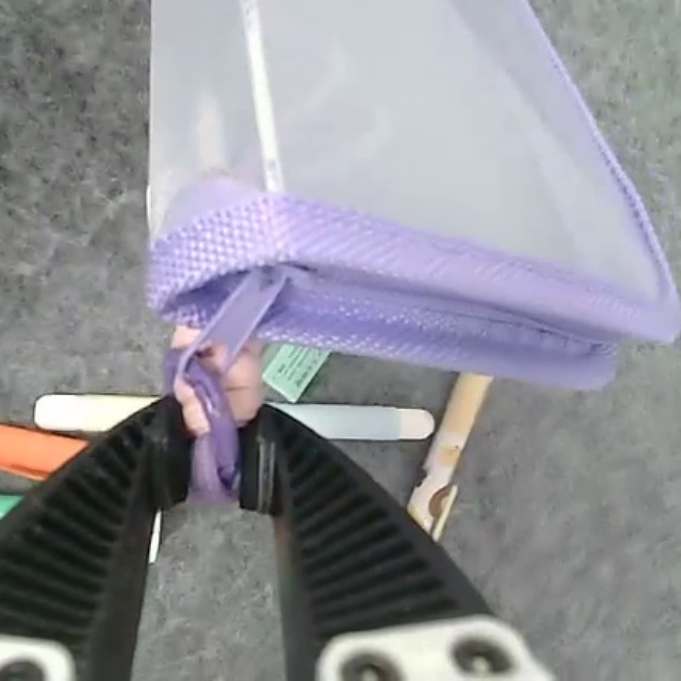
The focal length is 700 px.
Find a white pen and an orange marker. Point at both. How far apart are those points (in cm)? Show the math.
White pen: pixel (61, 412), depth ≈ 23.4 cm
Orange marker: pixel (30, 454), depth ≈ 22.9 cm
Gap across the image ≈ 1.5 cm
Depth gap = 23.4 - 22.9 = 0.5 cm
Straight-line distance = √(gap across the image² + depth gap²) = √(1.5² + 0.5²) = 1.6 cm
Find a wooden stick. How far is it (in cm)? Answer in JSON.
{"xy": [431, 501], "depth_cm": 26.6}
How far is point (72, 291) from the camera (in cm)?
24.0
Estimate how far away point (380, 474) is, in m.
0.264
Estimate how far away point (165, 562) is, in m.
0.246
